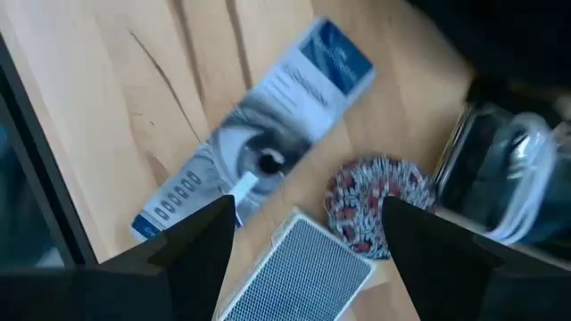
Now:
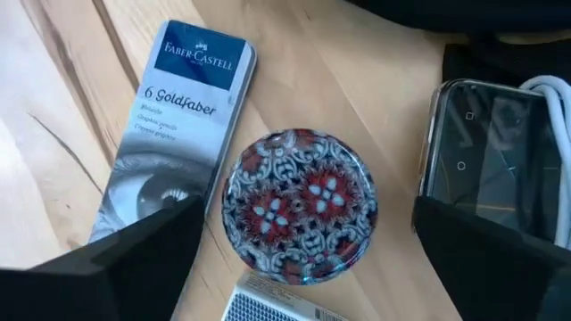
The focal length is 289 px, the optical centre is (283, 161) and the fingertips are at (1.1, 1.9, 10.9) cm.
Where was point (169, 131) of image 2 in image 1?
[290, 106]
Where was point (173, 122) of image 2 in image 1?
[296, 100]
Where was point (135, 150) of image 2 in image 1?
[258, 107]
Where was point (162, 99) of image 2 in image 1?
[295, 79]
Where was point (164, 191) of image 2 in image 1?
[266, 148]
